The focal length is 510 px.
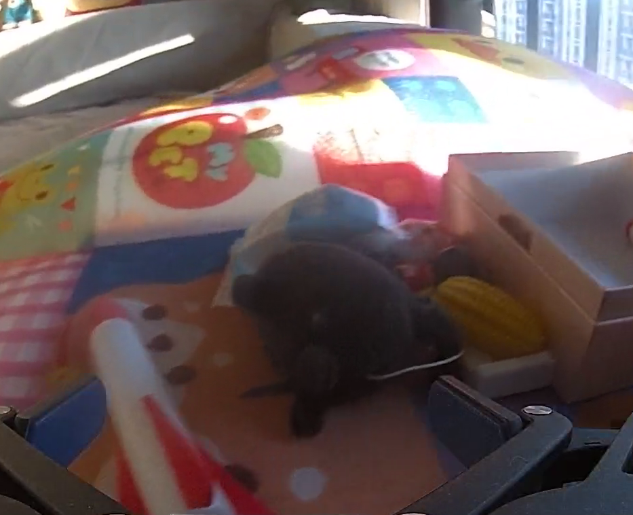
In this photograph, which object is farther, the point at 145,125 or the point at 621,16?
the point at 621,16

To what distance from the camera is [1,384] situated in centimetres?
23.9

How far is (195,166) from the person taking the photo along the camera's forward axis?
43.3cm

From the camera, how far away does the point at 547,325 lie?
9.60 inches

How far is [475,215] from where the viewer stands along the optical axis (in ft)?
1.053

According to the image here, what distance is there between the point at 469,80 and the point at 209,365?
1.456ft

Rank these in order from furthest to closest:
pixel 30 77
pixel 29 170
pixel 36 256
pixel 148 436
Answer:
pixel 30 77 > pixel 29 170 > pixel 36 256 > pixel 148 436

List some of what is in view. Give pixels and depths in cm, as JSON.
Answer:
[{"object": "white-and-red tube", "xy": [145, 406], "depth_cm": 19.4}]

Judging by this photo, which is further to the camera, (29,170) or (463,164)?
(29,170)

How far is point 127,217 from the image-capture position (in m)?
0.405

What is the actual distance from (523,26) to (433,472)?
148.05 inches

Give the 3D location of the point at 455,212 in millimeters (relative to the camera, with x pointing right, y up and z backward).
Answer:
(100, 31, -352)

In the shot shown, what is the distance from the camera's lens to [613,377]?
0.225 metres

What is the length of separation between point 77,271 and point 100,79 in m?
1.087

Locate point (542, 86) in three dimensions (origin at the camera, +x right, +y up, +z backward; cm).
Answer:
(28.0, 20.5, -55.1)

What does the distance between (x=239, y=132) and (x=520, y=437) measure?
0.415 m

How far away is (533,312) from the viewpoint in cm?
25.5

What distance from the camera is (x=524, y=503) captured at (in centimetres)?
6.4
